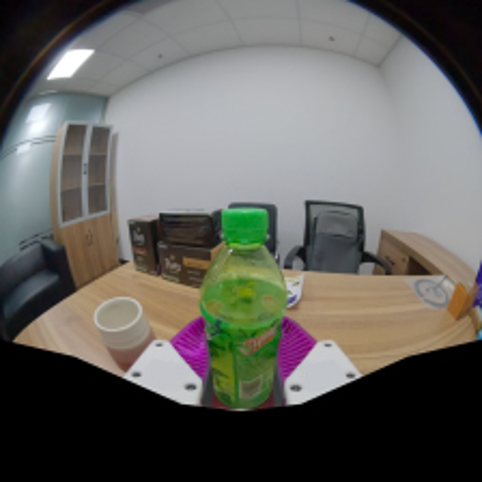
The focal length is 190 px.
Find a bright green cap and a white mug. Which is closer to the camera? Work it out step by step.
Bright green cap: at (244, 227), depth ≈ 9.5 cm
White mug: at (132, 336), depth ≈ 17.7 cm
Compare the depths: 9.5 < 17.7
Answer: bright green cap
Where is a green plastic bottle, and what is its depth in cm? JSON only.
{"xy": [244, 291], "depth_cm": 9.1}
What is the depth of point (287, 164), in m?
1.528
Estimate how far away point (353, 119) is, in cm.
123.6
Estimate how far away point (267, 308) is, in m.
0.091
